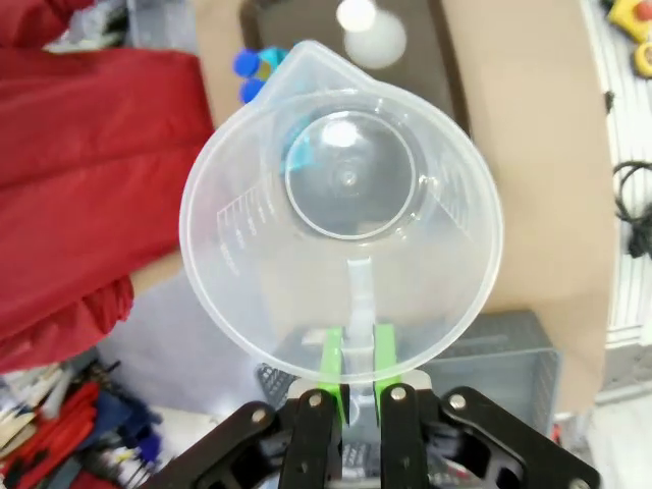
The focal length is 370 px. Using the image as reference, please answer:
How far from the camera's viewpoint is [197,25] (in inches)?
20.24

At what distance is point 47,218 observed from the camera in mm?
377

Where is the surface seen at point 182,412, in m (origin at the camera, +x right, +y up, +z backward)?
(-1.064, -1.181, -2.388)

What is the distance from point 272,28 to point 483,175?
518mm

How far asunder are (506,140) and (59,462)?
2.780 meters

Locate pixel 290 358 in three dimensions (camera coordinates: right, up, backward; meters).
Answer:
(-0.013, -0.036, -0.121)

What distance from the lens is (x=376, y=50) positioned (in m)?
0.412

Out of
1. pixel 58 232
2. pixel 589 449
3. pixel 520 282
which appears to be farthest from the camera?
pixel 589 449

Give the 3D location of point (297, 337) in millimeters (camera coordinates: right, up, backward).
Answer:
(-11, -32, -132)

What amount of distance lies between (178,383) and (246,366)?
2.141 ft

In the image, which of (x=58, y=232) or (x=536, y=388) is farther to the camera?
(x=536, y=388)

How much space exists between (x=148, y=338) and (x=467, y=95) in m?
2.365

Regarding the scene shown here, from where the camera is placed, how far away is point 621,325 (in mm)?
605

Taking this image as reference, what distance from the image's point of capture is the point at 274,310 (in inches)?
5.47

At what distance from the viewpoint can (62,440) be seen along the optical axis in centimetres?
170.2

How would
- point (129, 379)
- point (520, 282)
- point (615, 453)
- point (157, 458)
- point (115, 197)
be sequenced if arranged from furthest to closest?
point (157, 458) > point (129, 379) > point (615, 453) > point (520, 282) > point (115, 197)

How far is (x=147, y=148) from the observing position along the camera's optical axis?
0.511 m

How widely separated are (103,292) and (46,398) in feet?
7.357

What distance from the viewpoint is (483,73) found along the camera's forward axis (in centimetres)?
43.5

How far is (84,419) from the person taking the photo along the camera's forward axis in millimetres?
1929

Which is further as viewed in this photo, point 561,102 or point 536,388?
point 536,388

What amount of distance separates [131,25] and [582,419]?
2965 millimetres

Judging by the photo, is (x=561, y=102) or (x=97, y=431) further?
(x=97, y=431)
